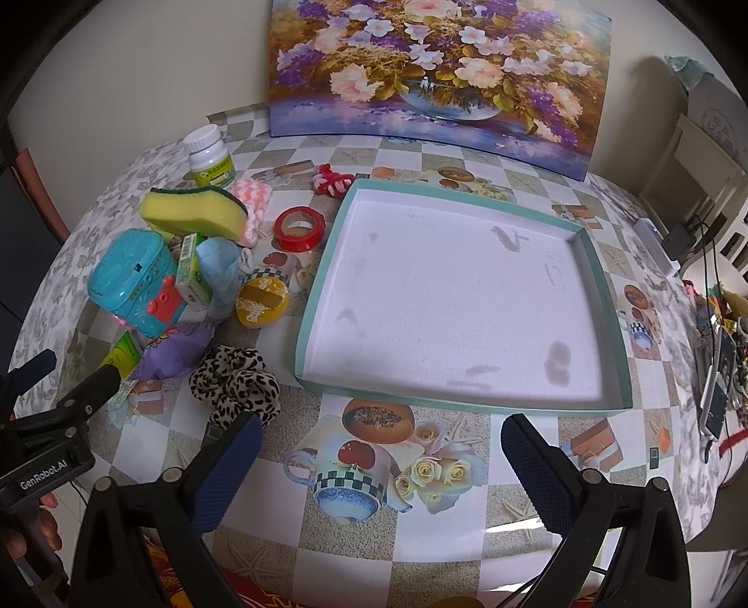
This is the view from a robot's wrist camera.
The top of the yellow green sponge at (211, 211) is 10.1 centimetres above the table.
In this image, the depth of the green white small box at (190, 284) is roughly 21.0 centimetres.
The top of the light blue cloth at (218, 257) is 6.6 centimetres above the table.
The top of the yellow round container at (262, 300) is 1.6 centimetres above the table.
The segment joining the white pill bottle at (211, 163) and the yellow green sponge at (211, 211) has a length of 17.0 centimetres.
